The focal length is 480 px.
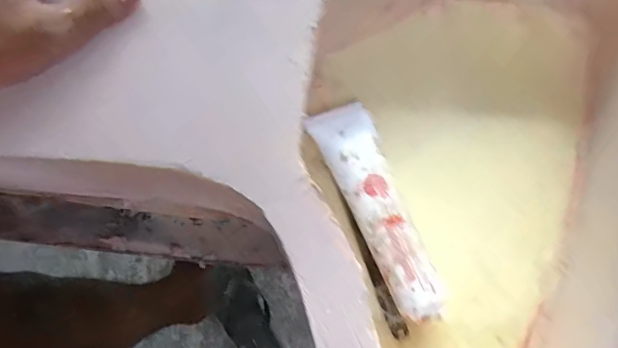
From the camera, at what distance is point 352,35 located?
0.40 metres

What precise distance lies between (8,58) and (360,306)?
9.63 inches

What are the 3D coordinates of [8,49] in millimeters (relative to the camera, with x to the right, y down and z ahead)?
(-169, -70, 271)

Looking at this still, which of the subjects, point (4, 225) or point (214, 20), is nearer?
point (214, 20)

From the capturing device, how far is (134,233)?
0.42m

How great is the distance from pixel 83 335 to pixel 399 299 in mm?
435

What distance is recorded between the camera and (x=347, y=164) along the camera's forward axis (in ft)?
1.14

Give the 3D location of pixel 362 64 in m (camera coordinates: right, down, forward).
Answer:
(0.044, -0.091, 0.402)

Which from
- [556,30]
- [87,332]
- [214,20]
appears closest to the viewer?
[214,20]

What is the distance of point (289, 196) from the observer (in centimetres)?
28.7

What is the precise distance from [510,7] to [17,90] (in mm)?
371

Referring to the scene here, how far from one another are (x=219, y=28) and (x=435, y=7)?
0.20 meters

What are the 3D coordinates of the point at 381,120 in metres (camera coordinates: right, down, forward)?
(0.059, -0.043, 0.390)

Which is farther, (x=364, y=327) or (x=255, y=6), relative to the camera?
(x=255, y=6)

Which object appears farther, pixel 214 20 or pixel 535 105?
pixel 535 105

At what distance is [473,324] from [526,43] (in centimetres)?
23.8

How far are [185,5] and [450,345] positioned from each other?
0.29 metres

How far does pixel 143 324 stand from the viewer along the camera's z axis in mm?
629

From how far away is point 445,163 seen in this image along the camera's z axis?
1.272 feet

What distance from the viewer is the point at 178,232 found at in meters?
0.42

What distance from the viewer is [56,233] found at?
0.42 metres

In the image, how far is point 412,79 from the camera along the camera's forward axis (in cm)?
41.9

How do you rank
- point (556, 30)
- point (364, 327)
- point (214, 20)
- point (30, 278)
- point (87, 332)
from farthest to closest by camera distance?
point (87, 332) → point (30, 278) → point (556, 30) → point (214, 20) → point (364, 327)
